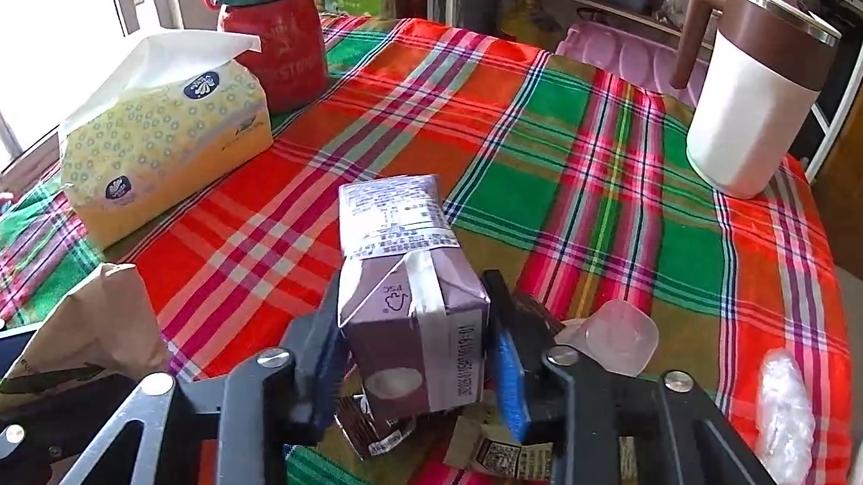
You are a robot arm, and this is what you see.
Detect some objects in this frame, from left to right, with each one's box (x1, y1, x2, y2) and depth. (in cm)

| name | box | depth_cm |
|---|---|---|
| yellow tissue pack | [60, 30, 272, 248] | 18.8 |
| clear plastic cup | [555, 299, 659, 377] | 10.4 |

